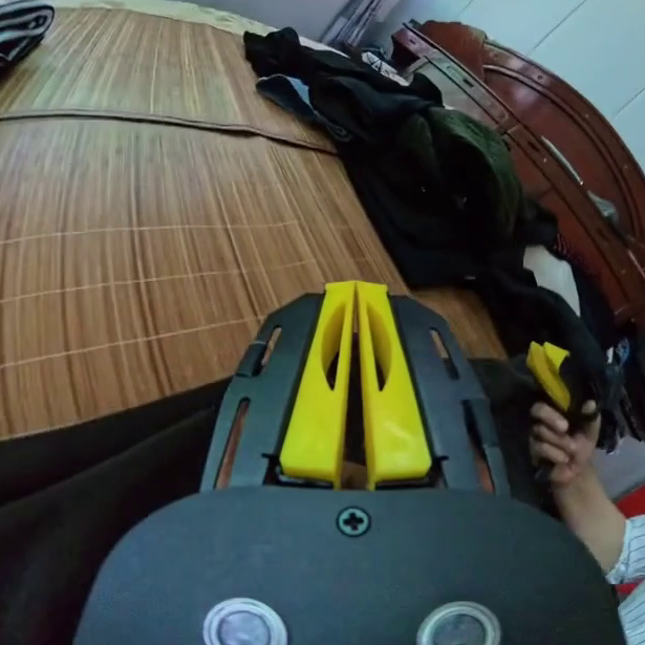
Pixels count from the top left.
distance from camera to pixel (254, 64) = 586 millimeters.
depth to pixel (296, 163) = 473 millimeters.
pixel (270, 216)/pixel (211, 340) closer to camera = Pixel (211, 340).
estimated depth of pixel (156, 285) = 269 millimeters.
